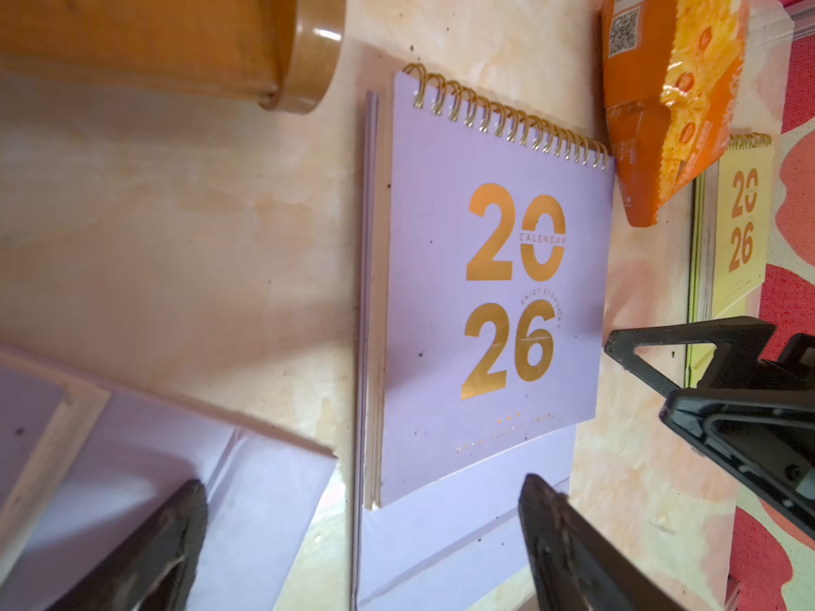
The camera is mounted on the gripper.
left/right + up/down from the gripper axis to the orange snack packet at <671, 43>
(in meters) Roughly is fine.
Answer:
Right 0.14 m, up 0.11 m.
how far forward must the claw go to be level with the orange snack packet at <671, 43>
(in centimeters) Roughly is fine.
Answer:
12 cm.
